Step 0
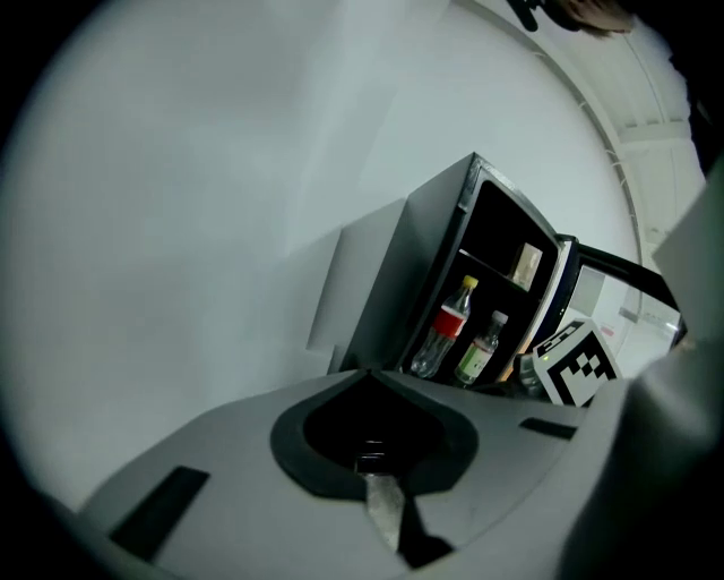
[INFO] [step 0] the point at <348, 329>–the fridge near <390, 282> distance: 32cm
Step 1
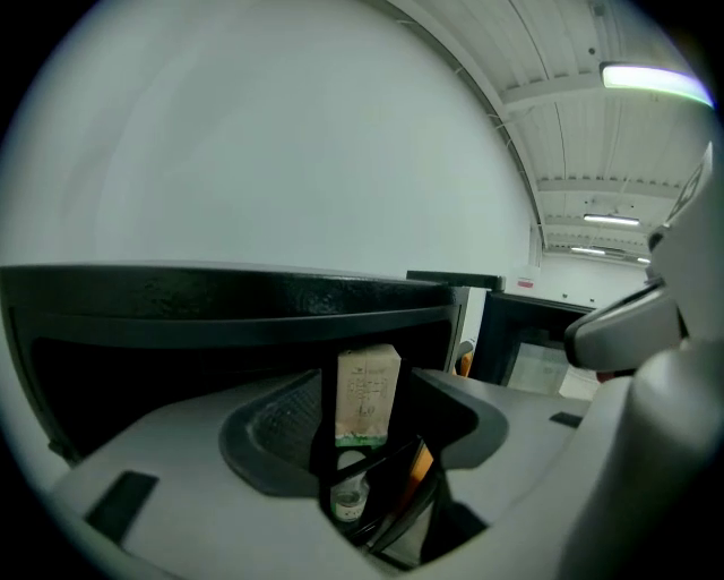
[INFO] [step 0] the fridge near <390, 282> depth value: 45cm
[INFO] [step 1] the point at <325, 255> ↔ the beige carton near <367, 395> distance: 36cm
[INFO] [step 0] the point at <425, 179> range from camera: 54cm
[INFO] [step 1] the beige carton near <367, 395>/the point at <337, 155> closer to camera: the beige carton near <367, 395>
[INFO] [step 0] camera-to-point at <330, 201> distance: 49cm
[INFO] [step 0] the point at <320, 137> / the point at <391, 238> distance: 40cm
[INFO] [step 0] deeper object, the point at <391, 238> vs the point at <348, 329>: the point at <348, 329>
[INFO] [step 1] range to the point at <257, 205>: 32cm
